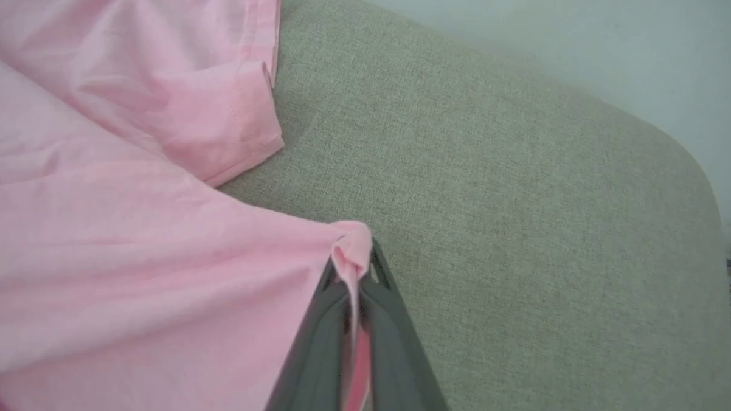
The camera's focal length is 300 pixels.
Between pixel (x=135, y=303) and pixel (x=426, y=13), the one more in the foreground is pixel (x=135, y=303).
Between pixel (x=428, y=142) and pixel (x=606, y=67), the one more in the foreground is pixel (x=428, y=142).
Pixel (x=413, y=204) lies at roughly eighteen centimetres from the camera.
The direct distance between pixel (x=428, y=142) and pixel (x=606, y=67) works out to thirty-six centimetres.
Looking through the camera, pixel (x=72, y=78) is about eighteen centimetres away.
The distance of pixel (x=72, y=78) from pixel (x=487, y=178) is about twenty-six centimetres.
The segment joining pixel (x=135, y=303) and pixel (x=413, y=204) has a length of fifteen centimetres.
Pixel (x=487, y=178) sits twenty centimetres from the camera.
